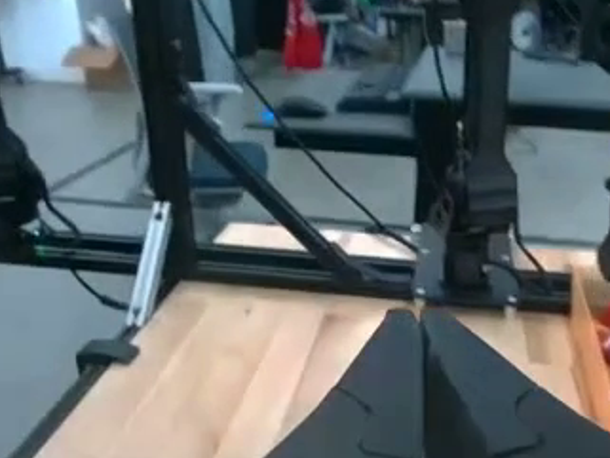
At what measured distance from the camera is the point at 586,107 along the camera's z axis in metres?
1.12

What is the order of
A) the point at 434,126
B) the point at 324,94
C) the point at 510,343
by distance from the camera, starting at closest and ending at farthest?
the point at 510,343 < the point at 434,126 < the point at 324,94

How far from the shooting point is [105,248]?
2.855ft

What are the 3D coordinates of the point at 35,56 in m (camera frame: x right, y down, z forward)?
(-2.269, -1.467, 5.427)

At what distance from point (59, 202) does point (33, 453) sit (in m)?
3.04

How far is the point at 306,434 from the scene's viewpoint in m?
0.06

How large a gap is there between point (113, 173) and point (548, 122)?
3061 mm

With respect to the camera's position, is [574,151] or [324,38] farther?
[324,38]

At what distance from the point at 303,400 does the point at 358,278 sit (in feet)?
0.68

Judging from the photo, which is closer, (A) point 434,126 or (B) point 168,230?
(B) point 168,230

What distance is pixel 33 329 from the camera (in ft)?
7.58

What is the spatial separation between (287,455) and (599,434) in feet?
0.10

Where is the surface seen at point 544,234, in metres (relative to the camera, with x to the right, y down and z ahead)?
(1.196, 0.028, 2.976)

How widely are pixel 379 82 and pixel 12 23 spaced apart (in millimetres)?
4815

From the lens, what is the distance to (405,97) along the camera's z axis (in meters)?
1.21

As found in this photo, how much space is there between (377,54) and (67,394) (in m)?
4.07

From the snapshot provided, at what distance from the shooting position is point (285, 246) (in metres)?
0.87

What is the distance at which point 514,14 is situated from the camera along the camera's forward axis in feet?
2.00

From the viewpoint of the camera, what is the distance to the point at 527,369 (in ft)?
2.04

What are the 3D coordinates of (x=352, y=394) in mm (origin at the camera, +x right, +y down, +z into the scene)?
(6, 19, 72)

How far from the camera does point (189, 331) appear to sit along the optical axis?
0.71 meters

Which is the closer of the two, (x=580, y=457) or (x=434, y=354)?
(x=580, y=457)

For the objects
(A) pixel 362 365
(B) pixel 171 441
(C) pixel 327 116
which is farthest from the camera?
(C) pixel 327 116
